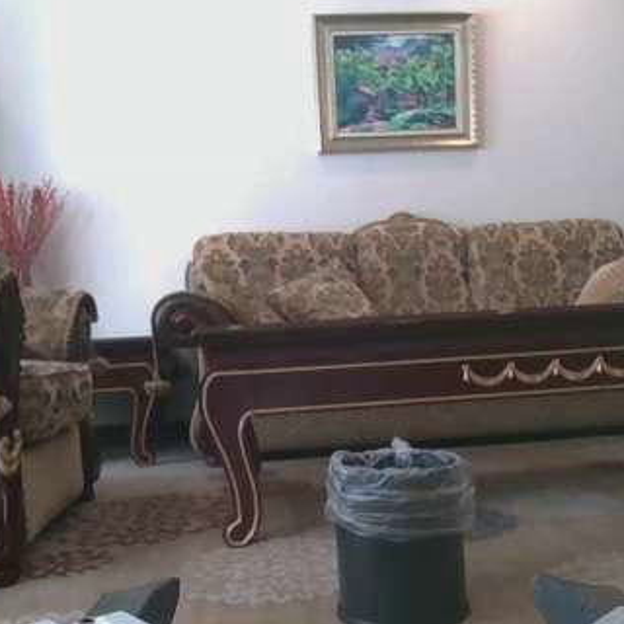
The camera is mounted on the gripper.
Q: Judging by the image, how wide do you think the framed painting at 396,75 is? No need to be exact. Spell it out.
A: Seventy-seven centimetres.
Q: Checking: how far is the thin plastic liner at 400,492 from the framed painting at 396,75? No need to be exact. Spell it out.
A: Three hundred ten centimetres.
Q: distance from camera to the thin plastic liner at 400,492? No need to be exact. Spell it out.
A: One hundred eighteen centimetres.
